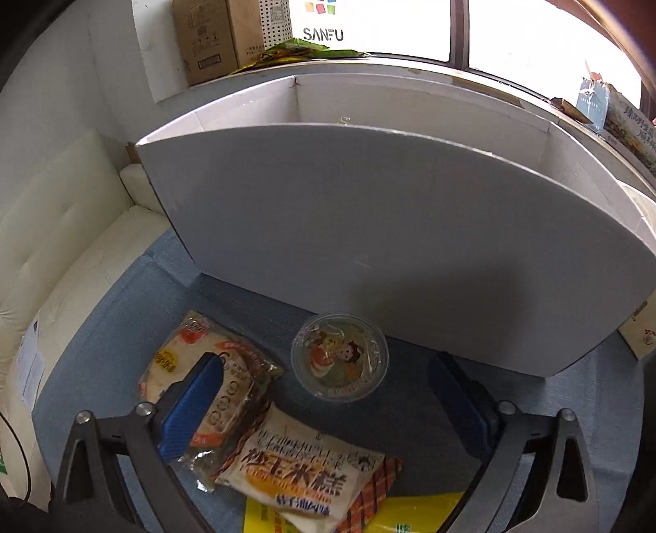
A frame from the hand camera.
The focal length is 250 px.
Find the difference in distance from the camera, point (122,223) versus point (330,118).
I'd say 22.0 in.

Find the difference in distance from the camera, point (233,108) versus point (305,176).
I'd say 3.1 in.

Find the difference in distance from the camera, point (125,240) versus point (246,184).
I'd say 24.3 in.

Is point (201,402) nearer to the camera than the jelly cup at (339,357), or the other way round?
Point (201,402) is nearer the lens.

